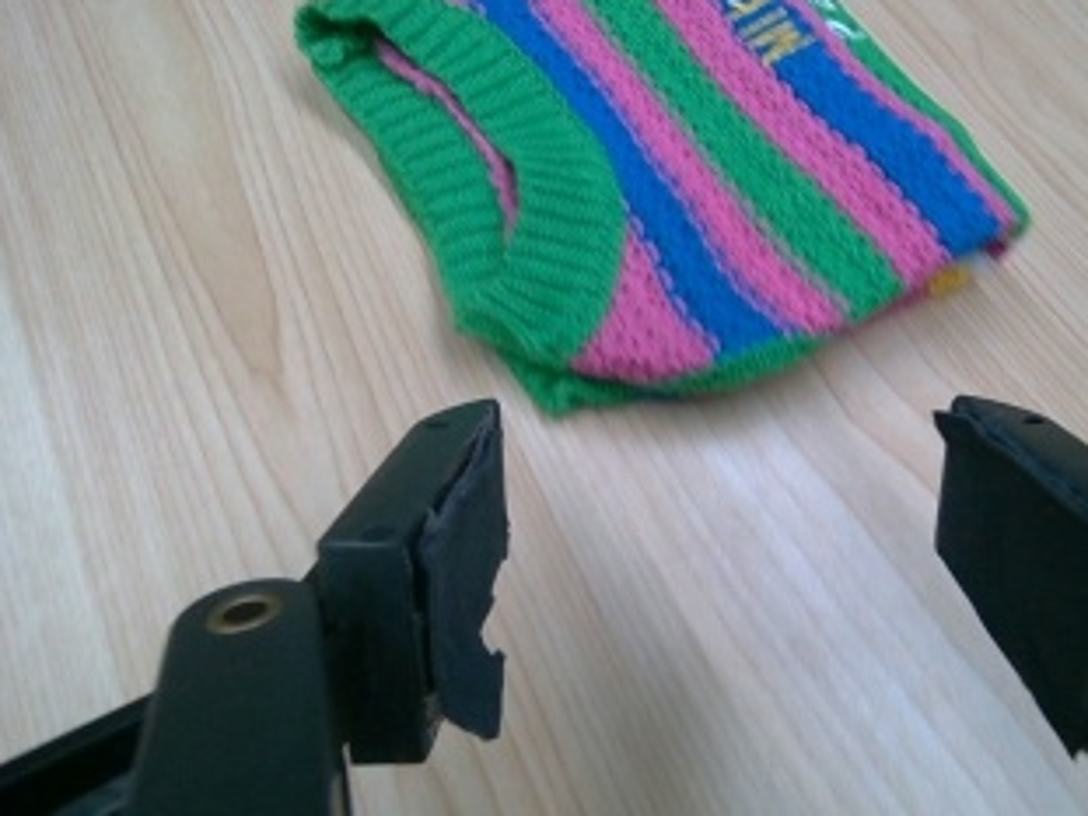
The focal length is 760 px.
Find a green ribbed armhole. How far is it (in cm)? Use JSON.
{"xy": [530, 285], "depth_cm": 16.6}
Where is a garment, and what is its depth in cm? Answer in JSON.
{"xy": [690, 183], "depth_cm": 18.6}
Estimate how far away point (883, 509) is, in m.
0.16
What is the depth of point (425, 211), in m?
0.17
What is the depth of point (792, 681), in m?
0.14
